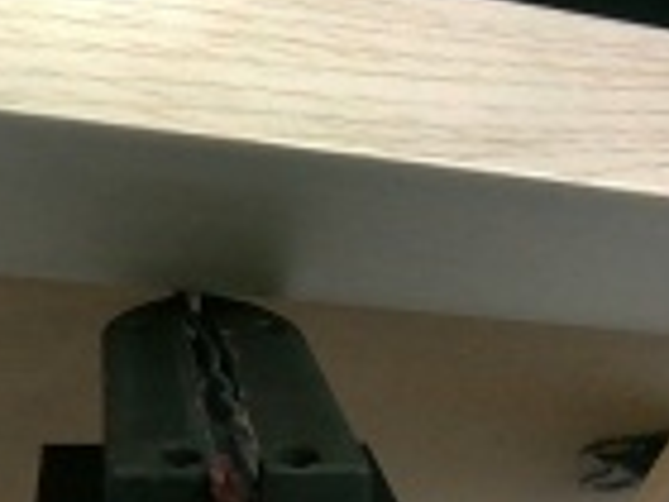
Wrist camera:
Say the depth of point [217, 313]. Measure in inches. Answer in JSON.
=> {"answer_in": 4.1}
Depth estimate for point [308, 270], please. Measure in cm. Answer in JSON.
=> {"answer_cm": 10.8}
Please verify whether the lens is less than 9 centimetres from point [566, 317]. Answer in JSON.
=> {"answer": false}
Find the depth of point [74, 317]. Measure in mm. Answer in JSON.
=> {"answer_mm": 124}
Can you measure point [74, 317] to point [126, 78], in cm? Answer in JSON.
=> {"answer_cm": 4.6}
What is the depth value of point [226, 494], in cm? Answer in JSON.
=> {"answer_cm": 8.1}
